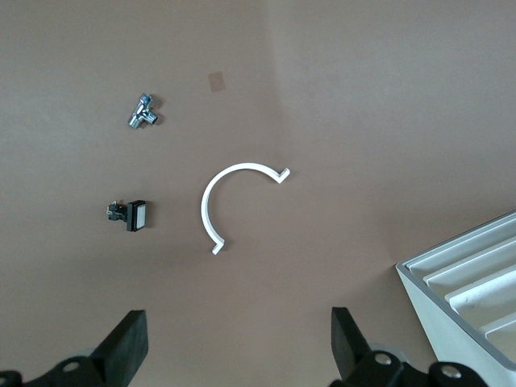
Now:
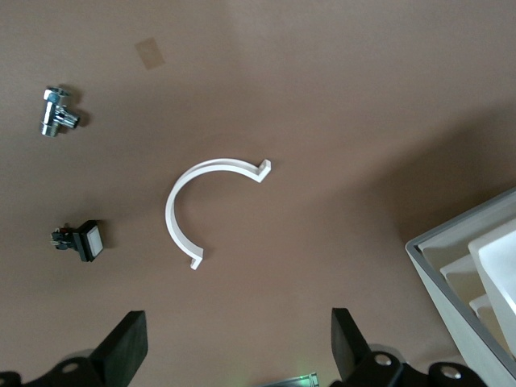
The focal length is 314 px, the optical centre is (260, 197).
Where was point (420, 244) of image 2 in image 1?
[409, 264]
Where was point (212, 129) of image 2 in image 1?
[250, 139]
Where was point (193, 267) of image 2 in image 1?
[214, 252]
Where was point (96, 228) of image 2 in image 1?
[144, 206]
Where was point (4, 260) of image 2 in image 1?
[64, 224]
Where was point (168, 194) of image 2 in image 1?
[207, 184]
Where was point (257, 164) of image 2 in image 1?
[279, 171]
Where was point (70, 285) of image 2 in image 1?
[108, 256]
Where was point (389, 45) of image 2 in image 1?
[383, 96]
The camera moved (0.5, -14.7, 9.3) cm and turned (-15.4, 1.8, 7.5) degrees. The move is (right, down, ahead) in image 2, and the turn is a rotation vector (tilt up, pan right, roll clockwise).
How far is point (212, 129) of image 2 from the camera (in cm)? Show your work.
In image 1: (250, 139)
Lens distortion: small
Without the rotation = (250, 139) rotated by (15.4, -1.8, -7.5) degrees = (225, 48)
Disparity in y = 48 - 129 = -81 px
Pixels from centre = 48 - 197 = -149 px
Depth = (focal length * move down - pixels from centre * move ahead) / disparity = (314 * (-14.7) - (-149) * 9.3) / (-81) = (-4615.8 - (-1385.7)) / (-81) = -3230.1 / (-81) = 39.9 cm
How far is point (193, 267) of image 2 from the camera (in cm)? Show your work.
In image 1: (214, 252)
Lens distortion: small
Without the rotation = (214, 252) rotated by (15.4, -1.8, -7.5) degrees = (207, 173)
Disparity in y = 173 - 267 = -94 px
Pixels from centre = 173 - 197 = -24 px
Depth = (focal length * move down - pixels from centre * move ahead) / disparity = (314 * (-14.7) - (-24) * 9.3) / (-94) = (-4615.8 - (-223.2)) / (-94) = -4392.6 / (-94) = 46.7 cm
